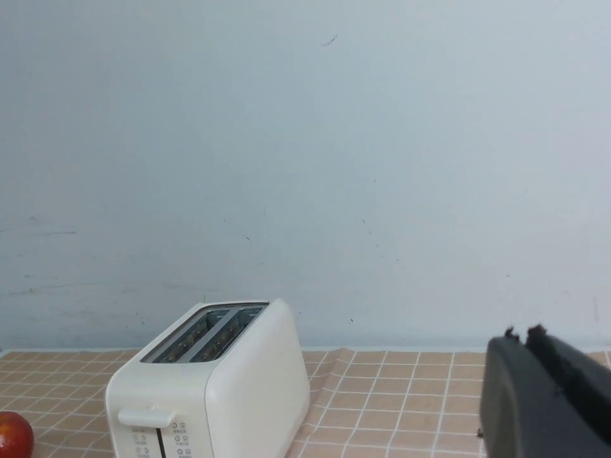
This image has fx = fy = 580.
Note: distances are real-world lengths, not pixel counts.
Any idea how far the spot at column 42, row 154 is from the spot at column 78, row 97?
about 128mm
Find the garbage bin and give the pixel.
I'd need a view that shows the garbage bin, and this one doesn't.
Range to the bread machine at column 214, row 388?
about 502mm
